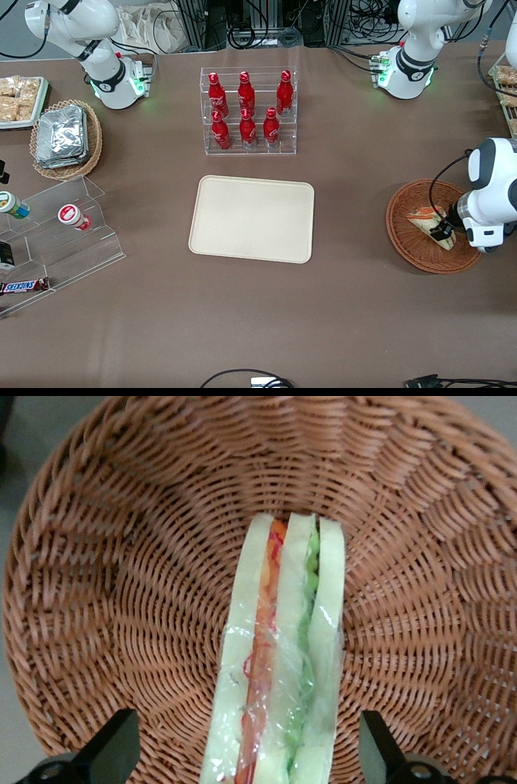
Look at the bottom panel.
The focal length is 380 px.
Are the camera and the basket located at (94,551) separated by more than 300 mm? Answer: No
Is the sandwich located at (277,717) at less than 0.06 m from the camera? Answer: No
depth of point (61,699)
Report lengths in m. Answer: I'd say 0.23 m.
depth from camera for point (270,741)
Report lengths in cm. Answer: Point (270,741) sits about 14 cm away.
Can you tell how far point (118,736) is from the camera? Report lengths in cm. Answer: About 13 cm.
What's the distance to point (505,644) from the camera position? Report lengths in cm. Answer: It's roughly 18 cm from the lens.
